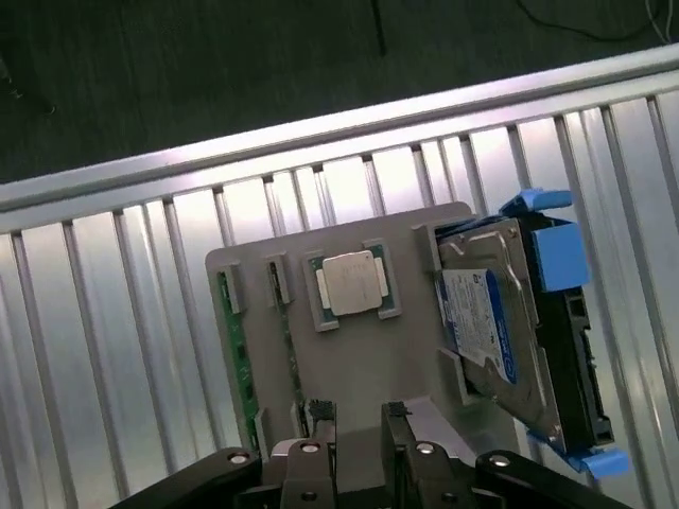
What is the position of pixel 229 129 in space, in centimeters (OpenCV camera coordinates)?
(-30.4, -36.2, 116.3)

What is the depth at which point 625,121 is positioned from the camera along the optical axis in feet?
1.112

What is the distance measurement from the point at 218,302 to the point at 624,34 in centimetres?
149.8

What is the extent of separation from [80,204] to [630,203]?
0.438m

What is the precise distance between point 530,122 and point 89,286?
0.371m

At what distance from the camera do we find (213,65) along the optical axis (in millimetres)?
1167

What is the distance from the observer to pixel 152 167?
0.323 m

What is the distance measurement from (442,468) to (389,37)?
1.303 meters

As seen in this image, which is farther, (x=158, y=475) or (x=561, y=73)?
(x=561, y=73)

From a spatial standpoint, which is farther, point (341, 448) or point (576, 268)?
point (341, 448)

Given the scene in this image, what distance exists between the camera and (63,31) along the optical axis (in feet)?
3.817

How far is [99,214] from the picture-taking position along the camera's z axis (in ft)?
1.050

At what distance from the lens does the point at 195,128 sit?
3.804 feet

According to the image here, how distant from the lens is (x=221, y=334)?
1.039 feet

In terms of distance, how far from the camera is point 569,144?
0.338 metres

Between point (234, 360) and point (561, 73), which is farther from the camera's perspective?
point (561, 73)

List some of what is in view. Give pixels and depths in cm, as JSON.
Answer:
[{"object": "bare table", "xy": [106, 350], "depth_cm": 31.6}]

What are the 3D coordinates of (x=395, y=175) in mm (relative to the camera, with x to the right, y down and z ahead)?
(45, -66, 330)
